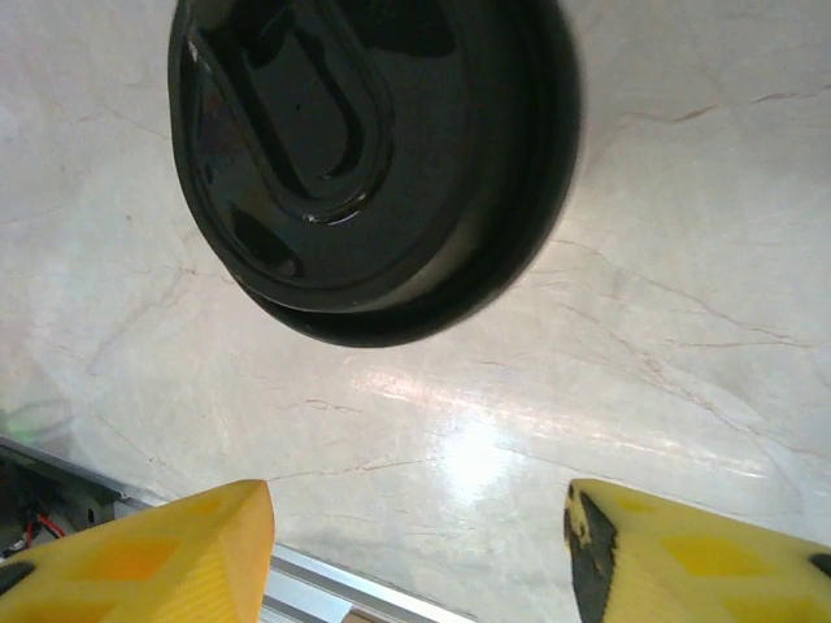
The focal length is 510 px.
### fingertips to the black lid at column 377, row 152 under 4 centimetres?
No

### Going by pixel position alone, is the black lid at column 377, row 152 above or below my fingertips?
Above

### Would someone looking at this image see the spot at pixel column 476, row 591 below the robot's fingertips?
Yes

